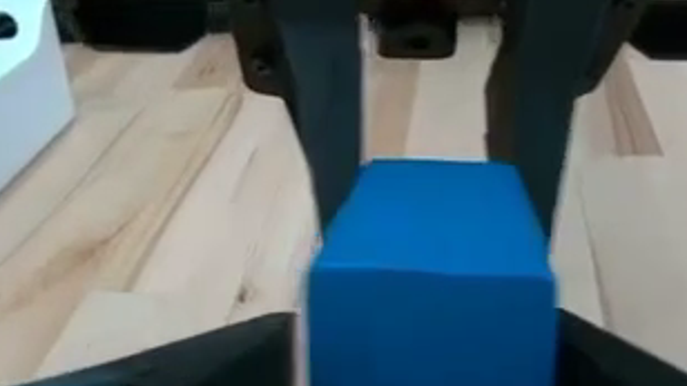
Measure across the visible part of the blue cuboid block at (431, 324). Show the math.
True size ≈ 2.9 cm
Opposite edges: (308, 320), (556, 330)
Size in the image = √((556 − 308)² + (330 − 320)²) = 248 px
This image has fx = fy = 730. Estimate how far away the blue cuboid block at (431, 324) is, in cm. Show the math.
Distance from the camera = focal length × true size ÷ size in the image = 730 × 2.9 ÷ 248 = 8.5 cm
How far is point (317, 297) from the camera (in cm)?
8.6
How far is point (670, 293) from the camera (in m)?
0.280
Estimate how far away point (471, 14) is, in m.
0.183
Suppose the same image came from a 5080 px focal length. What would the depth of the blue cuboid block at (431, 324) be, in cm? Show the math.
Distance from the camera = focal length × true size ÷ size in the image = 5080 × 2.9 ÷ 248 = 59.4 cm
